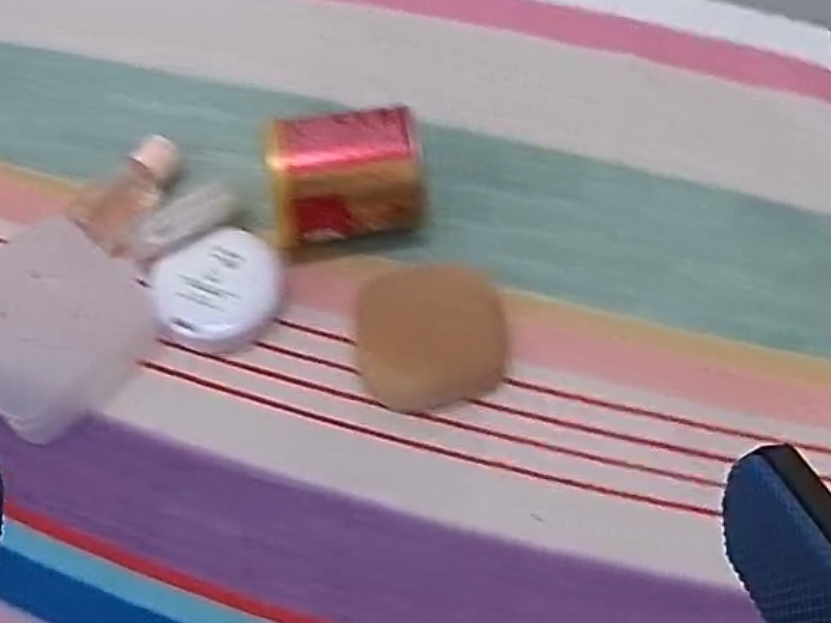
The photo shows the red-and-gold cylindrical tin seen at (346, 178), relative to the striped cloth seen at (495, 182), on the left.
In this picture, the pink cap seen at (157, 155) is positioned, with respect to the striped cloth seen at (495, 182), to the left.
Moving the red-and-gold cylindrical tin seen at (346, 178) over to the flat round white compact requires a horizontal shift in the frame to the left.
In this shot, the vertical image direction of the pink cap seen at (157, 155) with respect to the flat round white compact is up.
